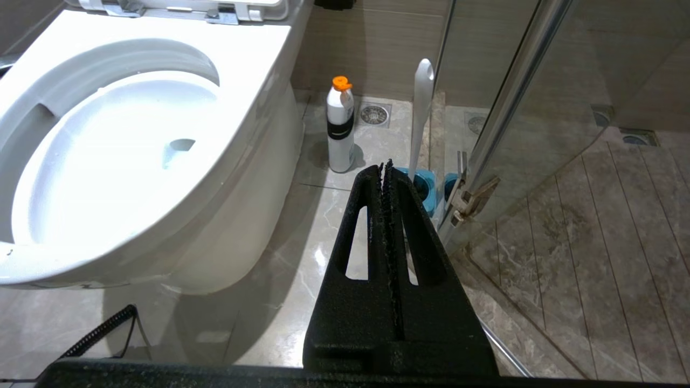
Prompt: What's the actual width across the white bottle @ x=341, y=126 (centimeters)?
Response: About 6.2 centimeters.

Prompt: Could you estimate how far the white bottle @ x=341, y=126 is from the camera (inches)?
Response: About 31.2 inches.

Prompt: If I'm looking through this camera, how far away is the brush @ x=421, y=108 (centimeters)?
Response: About 51.0 centimeters.

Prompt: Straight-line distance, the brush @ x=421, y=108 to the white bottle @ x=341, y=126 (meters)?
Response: About 0.308 meters.

